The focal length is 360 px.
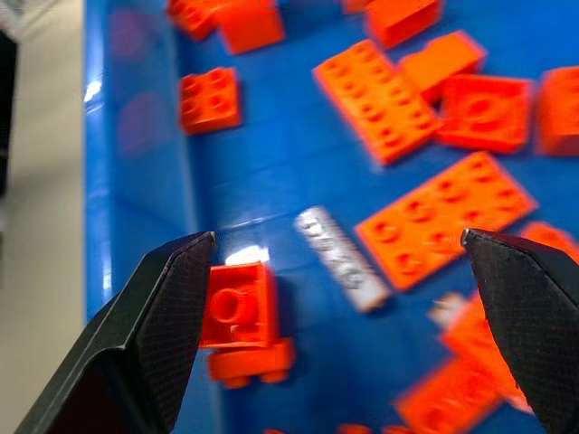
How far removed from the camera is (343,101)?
6.58 inches

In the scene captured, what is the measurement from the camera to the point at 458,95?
0.155 meters

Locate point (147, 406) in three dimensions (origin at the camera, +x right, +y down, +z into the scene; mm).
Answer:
(-24, 34, 63)

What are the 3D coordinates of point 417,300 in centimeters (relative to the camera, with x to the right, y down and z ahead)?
(4.9, 3.1, 13.3)

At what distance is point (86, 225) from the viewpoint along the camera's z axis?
11.0 centimetres

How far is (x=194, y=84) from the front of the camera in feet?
0.604

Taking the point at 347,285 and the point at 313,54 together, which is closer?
the point at 347,285

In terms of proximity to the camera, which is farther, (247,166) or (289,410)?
(247,166)

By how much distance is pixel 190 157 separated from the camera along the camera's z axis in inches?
6.88

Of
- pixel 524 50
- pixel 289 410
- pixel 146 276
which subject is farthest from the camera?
pixel 524 50

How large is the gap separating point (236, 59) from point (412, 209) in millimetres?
128

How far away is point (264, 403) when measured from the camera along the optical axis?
5.11 inches

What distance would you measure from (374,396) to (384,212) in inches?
2.66

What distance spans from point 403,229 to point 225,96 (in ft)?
0.360

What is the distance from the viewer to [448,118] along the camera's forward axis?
0.151 meters

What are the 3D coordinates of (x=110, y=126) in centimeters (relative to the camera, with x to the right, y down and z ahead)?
(-6.2, -3.2, 12.7)

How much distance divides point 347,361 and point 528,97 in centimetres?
13.8

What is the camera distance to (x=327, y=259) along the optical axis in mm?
138

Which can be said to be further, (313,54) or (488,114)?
(313,54)

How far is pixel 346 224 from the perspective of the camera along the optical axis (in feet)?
0.494

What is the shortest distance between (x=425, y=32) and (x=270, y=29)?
81mm

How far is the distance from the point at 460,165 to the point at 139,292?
0.422ft

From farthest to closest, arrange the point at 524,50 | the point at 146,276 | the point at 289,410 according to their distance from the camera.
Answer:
the point at 524,50
the point at 289,410
the point at 146,276
